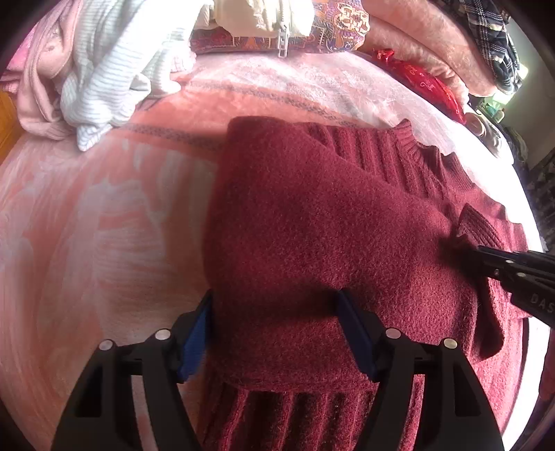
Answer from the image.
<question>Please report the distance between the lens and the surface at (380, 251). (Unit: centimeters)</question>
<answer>12.6</answer>
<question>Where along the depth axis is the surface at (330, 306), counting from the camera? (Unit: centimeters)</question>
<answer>11.0</answer>
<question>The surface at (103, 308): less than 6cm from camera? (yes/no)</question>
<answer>No</answer>
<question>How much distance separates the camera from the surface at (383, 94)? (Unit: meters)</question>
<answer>0.285</answer>
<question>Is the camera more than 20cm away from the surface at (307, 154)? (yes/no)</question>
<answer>No</answer>
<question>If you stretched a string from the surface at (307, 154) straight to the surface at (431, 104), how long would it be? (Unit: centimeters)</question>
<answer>48.4</answer>
